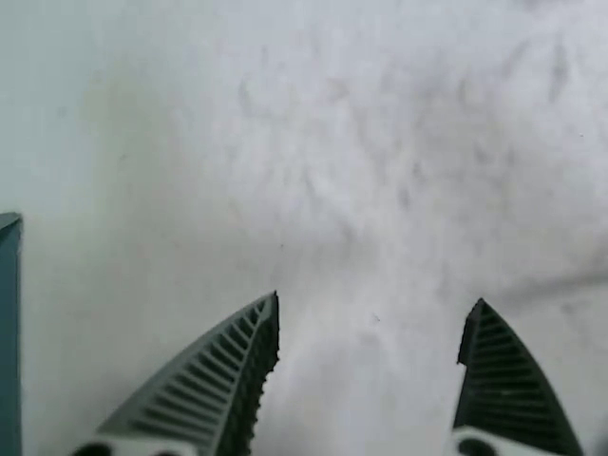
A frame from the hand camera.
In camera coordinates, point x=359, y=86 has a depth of 188 millimetres.
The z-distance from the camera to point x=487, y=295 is 169 millimetres.
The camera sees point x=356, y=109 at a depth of 187 millimetres.
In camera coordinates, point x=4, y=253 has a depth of 197 millimetres.
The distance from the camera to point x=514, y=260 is 169 millimetres.
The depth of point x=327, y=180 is 186 millimetres.
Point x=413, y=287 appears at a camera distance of 174 millimetres.
